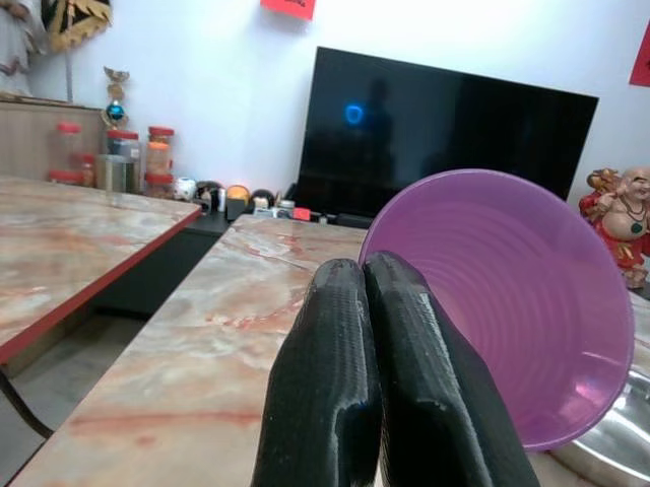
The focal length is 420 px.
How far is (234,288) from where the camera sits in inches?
23.61

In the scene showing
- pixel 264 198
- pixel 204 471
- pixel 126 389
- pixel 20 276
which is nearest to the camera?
pixel 204 471

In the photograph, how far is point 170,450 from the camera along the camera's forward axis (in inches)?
12.03

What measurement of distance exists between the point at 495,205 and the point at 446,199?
0.02 meters

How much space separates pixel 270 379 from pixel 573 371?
0.11m

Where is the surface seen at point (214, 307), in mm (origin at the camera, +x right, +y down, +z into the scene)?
(-148, 82, 532)

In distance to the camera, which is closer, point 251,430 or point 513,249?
point 513,249

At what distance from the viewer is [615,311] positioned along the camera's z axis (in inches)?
4.70

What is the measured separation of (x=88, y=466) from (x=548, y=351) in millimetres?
305

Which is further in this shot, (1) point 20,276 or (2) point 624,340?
(1) point 20,276

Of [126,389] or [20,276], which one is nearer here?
[126,389]

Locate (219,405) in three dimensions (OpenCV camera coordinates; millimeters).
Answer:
(-96, 141, 360)

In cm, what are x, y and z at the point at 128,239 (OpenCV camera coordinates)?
(-36.3, -0.9, 74.2)

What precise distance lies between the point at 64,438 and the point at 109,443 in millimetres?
33

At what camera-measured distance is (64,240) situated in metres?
0.69

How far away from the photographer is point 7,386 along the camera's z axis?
1.00 metres

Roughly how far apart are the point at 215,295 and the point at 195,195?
1184mm

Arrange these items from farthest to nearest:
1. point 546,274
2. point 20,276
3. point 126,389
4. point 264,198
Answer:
1. point 264,198
2. point 20,276
3. point 126,389
4. point 546,274

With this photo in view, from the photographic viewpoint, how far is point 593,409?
11.5cm

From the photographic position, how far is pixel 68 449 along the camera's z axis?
0.29 m

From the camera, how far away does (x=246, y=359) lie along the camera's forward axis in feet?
1.42

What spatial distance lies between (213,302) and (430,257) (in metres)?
0.44

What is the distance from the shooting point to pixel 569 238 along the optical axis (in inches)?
5.09
